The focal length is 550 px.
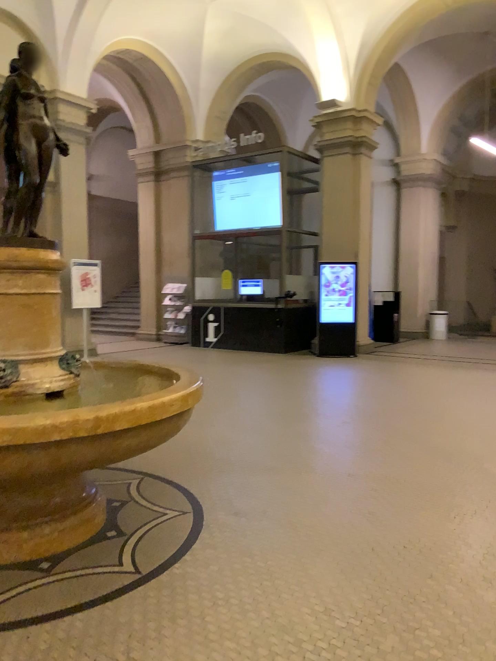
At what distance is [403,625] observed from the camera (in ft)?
6.90

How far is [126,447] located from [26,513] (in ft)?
2.31

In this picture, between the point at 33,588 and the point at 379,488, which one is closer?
the point at 33,588

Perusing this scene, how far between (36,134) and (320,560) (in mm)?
2554

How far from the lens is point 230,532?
9.45ft

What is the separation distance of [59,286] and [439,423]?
3594 mm

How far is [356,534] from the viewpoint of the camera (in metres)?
2.84

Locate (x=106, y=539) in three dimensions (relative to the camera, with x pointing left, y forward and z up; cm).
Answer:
(72, 279, -110)

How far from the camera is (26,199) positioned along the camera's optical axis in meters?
2.89

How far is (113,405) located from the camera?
2.33 meters

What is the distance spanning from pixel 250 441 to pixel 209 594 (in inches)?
87.4

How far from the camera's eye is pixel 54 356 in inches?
114

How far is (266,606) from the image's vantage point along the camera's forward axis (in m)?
2.21

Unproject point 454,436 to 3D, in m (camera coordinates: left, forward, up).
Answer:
(-1.73, 4.57, -0.94)

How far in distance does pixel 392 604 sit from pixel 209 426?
2.87 m

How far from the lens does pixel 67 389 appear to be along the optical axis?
9.04 feet

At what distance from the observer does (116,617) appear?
2139 mm

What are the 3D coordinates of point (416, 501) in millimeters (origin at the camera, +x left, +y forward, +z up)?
(-1009, 3273, -1062)

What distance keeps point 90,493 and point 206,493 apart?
76cm
